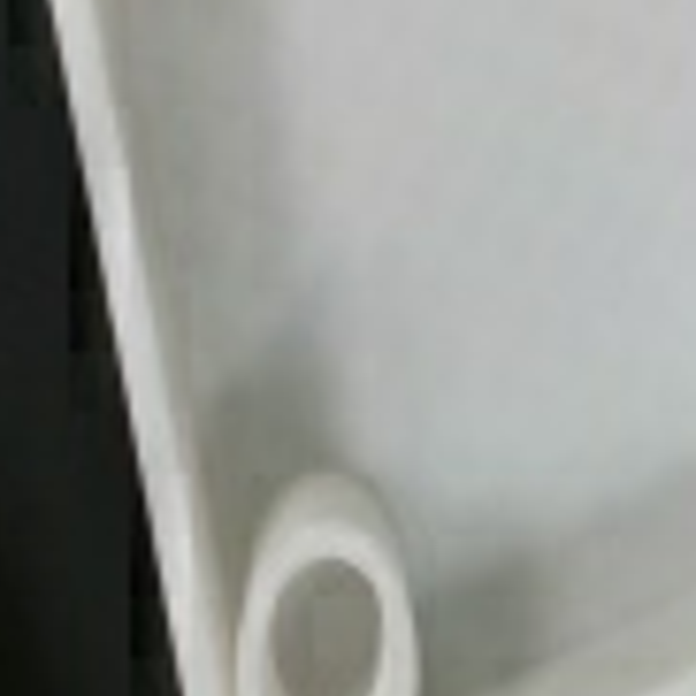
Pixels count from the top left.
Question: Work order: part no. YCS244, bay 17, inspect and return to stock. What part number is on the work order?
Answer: YCS244

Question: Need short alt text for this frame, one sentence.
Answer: Blurry close-up of a pale surface with a raised rim and a round, hollow white feature near the bottom.

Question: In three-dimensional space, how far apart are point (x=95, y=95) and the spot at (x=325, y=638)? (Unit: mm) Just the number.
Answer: 75

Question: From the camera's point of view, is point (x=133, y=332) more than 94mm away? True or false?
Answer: true

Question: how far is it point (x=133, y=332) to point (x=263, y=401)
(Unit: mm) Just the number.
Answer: 35

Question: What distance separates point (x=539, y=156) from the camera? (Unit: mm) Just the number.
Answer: 233

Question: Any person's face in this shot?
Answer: No, none visible.

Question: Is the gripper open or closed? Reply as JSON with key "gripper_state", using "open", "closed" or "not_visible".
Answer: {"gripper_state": "not_visible"}

